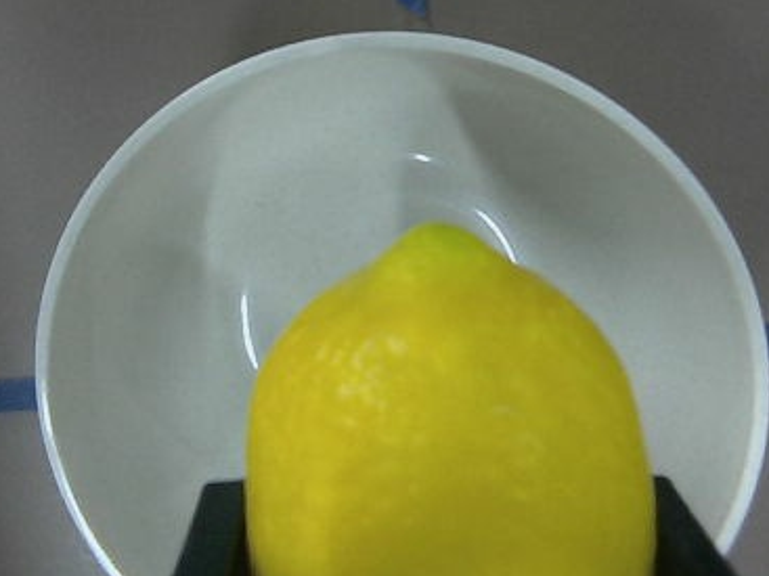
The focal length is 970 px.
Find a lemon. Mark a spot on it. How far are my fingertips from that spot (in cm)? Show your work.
Where the fingertips would meet: at (434, 528), depth ≈ 16.0 cm
Lemon: at (453, 514), depth ≈ 13.0 cm
Forward = object depth - fingertip depth = 13.0 - 16.0 = -3.0 cm
Right of the fingertips ≈ 0.0 cm
Down from the fingertips ≈ -1.3 cm
Distance = sqrt(forward^2 + right^2 + down^2) = sqrt((-3.0)^2 + 0.0^2 + (-1.3)^2) = 3.3 cm
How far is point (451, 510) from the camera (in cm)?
13.0
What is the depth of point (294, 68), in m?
0.198
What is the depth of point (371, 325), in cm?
14.3
